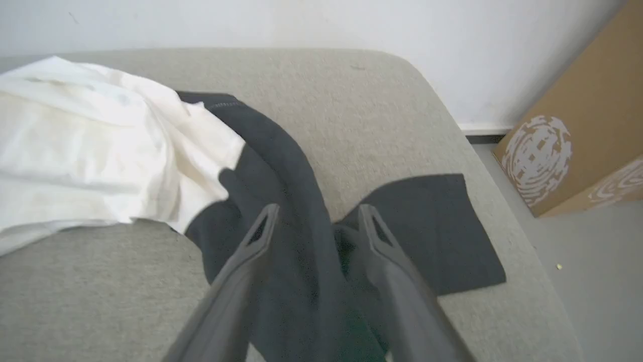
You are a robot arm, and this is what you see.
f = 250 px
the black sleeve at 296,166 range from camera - 18.7 centimeters.
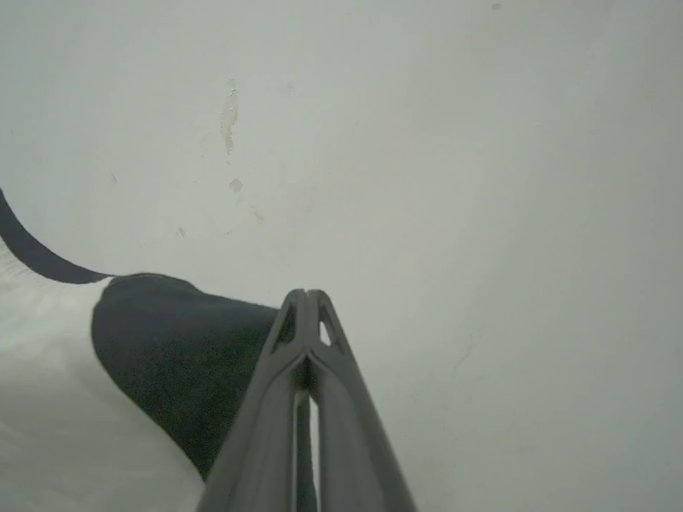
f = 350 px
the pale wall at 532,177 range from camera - 38.7 centimeters.
